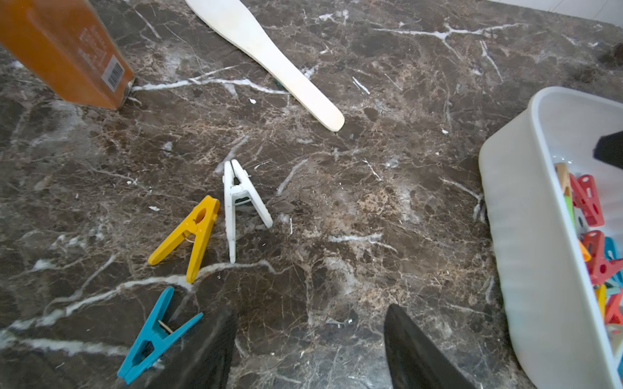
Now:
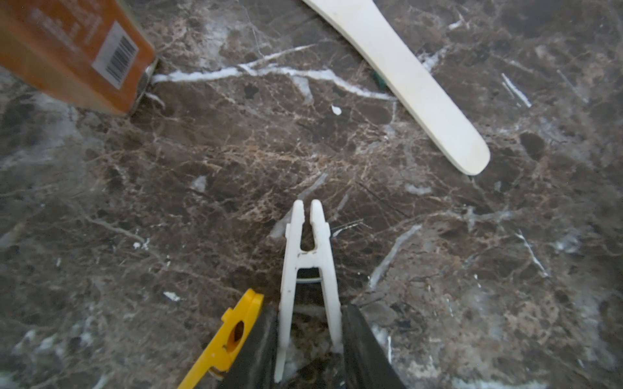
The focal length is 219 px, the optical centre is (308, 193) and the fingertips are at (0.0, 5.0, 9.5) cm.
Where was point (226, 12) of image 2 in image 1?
[178, 49]
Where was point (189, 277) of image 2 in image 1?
[165, 197]
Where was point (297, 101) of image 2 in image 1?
[227, 97]
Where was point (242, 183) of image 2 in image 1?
[195, 144]
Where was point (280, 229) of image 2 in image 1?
[221, 167]
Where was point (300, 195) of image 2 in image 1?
[232, 148]
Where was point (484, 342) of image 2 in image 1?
[346, 216]
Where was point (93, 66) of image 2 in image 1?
[102, 78]
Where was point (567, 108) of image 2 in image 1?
[390, 93]
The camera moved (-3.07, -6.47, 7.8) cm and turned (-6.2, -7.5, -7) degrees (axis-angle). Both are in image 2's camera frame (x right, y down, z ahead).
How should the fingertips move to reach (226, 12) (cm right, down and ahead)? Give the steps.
Match in image 1: (178, 49)
Lens distortion: small
Without the rotation = (178, 49) rotated by (6.2, 7.5, 7) degrees = (225, 9)
Shift in y = 9 − 12 = -3 px, too small to triangulate
Depth by eye ≈ 13.3 cm
Right of the camera ≈ -5.0 cm
Down from the camera ≈ -10.3 cm
Offset = (right, down, depth) − fingertips = (-5.0, -10.3, 13.3) − (0.0, 5.0, 9.5) = (-5.0, -15.3, 3.8) cm
Would the fingertips close on that exact spot? no
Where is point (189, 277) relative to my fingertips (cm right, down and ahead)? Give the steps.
Match in image 1: (165, 197)
Lens distortion: small
Without the rotation = (165, 197) rotated by (6.2, 7.5, 7) degrees = (204, 159)
Shift in y = 159 − 277 = -118 px
Pixels from centre = 159 − 193 = -34 px
Depth = (focal length × move down − pixels from centre × move ahead) ÷ shift = (219 × (-6.47) − (-34) × 7.8) ÷ (-118) = (-1416.93 − (-265.2)) ÷ (-118) = -1151.73 ÷ (-118) = 9.8 cm
Right of the camera ≈ -5.4 cm
Down from the camera ≈ 3.5 cm
Offset = (right, down, depth) − fingertips = (-5.4, 3.5, 9.8) − (0.0, 5.0, 9.5) = (-5.4, -1.5, 0.3) cm
Would the fingertips close on that exact spot? no
